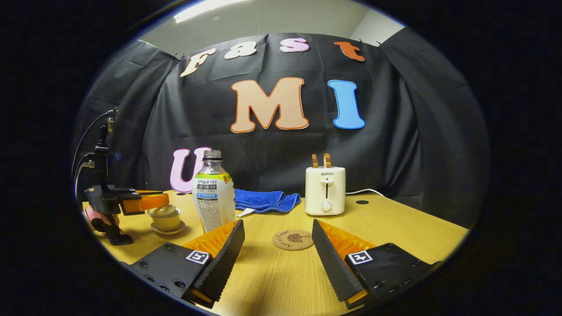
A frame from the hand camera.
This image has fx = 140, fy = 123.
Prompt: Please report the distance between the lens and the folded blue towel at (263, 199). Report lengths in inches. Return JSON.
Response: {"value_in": 20.3}

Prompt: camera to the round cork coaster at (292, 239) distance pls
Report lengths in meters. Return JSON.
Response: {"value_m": 0.268}

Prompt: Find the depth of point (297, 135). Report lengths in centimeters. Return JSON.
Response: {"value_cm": 63.5}

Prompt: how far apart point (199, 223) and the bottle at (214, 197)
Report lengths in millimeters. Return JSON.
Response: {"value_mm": 252}

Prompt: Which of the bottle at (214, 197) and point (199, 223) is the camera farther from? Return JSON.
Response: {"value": "point (199, 223)"}

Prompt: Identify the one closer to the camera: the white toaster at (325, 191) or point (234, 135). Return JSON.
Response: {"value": "white toaster at (325, 191)"}

